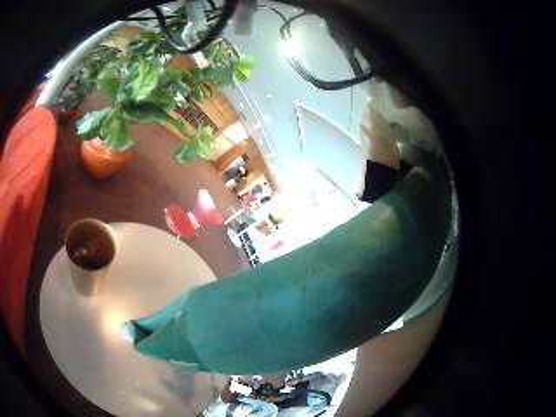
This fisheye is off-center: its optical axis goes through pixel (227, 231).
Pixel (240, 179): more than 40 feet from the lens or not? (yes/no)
No
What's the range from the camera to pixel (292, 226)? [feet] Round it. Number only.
11
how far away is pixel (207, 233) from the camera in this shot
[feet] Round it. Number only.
8
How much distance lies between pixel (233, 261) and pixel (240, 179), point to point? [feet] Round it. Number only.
18
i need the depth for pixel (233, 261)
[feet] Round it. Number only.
9
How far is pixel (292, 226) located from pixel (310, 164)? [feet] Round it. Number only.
6
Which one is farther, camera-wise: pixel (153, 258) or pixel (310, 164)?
pixel (310, 164)
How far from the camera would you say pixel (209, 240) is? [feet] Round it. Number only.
8
